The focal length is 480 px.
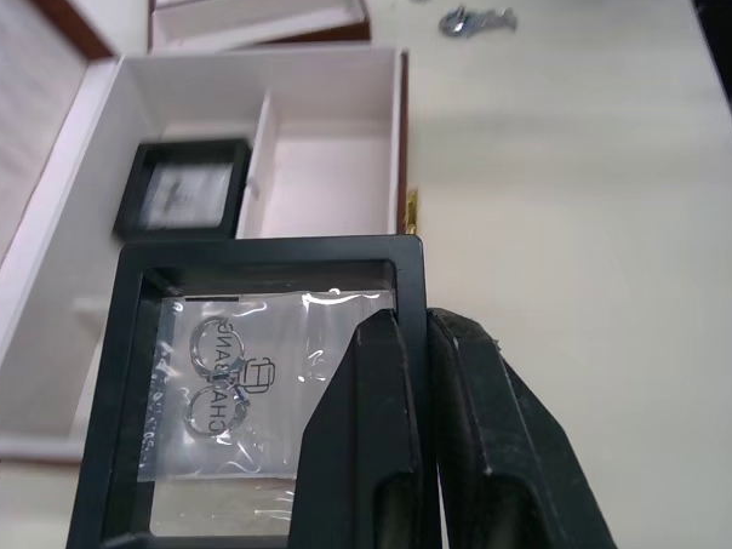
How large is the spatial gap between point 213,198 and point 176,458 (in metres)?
0.206

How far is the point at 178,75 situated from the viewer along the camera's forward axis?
28.8 centimetres

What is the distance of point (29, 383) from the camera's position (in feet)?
0.701

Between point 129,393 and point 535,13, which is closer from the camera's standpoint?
point 129,393

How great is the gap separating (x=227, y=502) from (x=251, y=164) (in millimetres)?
209

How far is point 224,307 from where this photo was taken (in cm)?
11.3

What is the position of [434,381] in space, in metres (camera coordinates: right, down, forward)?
(0.013, 0.020, 0.089)

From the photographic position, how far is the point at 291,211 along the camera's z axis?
0.285 meters

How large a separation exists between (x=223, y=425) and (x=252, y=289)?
31 mm

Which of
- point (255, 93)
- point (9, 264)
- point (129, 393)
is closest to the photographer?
point (129, 393)

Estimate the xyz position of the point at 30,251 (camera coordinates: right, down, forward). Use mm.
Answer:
(-162, -11, 232)

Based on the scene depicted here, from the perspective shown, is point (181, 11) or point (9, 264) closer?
point (9, 264)

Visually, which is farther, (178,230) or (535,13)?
(535,13)

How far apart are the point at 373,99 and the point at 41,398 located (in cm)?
23.4

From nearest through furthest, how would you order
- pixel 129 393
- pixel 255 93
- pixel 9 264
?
pixel 129 393 < pixel 9 264 < pixel 255 93

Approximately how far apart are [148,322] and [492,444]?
0.080m

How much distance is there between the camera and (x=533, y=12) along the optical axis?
13.86 inches

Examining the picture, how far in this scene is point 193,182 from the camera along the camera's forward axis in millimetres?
291

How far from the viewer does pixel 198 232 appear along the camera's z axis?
10.49 inches

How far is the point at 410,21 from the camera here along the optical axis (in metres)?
0.360

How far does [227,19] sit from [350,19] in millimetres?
94

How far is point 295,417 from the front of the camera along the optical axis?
0.344ft

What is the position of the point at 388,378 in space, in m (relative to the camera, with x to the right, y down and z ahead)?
(0.003, 0.016, 0.072)
